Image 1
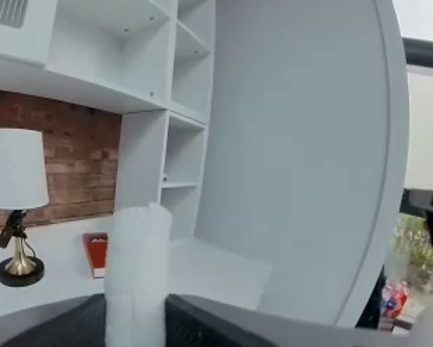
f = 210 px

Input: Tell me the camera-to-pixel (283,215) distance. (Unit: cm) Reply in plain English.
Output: It's 112.6 cm away.
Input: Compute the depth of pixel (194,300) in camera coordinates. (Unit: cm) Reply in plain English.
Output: 9.6 cm, roughly.
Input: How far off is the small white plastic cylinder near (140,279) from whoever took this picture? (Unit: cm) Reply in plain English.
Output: I'd say 9.0 cm.
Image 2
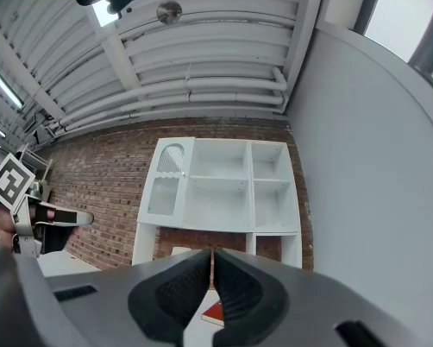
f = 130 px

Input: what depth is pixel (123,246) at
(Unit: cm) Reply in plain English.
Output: About 91.2 cm from the camera.
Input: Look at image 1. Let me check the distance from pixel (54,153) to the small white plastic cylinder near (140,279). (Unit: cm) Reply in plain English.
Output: Roughly 73.0 cm.
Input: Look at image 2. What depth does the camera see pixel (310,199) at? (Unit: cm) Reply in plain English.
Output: Approximately 102.3 cm.
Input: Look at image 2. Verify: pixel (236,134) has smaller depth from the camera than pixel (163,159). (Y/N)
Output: N
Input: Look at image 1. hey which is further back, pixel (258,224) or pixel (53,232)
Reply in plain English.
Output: My answer is pixel (258,224).
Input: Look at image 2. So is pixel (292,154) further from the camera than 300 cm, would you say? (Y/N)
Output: N
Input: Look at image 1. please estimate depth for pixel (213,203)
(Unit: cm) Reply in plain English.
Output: Estimated at 128.5 cm.
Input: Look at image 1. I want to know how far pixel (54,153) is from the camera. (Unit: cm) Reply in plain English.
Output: Pixel (54,153) sits about 58.8 cm away.
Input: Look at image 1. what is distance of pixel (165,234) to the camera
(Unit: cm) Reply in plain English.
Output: 10.6 cm, roughly.
